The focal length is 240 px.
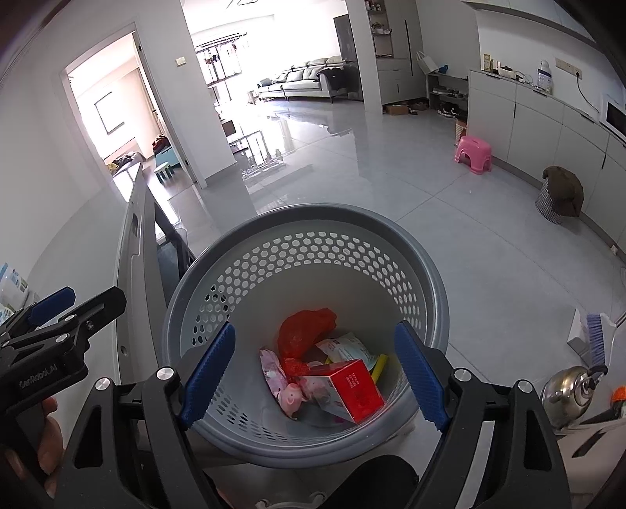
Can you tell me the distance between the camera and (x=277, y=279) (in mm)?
336

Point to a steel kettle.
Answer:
(571,392)

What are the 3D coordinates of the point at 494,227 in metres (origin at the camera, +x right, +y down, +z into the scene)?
(1.075, -0.238, 1.124)

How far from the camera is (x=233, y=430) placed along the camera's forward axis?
150mm

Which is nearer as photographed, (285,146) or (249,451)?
(249,451)

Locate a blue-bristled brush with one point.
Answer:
(595, 337)

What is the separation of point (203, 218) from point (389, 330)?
1836mm

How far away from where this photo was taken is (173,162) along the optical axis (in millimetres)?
2846

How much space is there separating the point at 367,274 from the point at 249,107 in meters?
6.385

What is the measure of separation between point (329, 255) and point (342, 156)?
1.955 metres

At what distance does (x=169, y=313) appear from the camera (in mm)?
212

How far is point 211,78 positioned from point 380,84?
4.651 m

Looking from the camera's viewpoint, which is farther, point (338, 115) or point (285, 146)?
point (338, 115)

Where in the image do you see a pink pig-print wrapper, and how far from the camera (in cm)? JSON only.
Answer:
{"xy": [284, 386], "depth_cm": 34.7}

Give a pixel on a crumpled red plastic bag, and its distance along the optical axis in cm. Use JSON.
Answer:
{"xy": [307, 329], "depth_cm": 38.5}

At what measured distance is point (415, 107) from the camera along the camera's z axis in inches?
107.53

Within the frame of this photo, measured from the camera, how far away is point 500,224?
1129 mm

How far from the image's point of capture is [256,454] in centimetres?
11.9

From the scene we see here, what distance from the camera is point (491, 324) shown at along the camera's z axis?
2.615 feet

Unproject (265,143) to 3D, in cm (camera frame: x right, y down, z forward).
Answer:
(-60.8, -153.2, 266.5)

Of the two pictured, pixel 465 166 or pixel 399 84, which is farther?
pixel 399 84
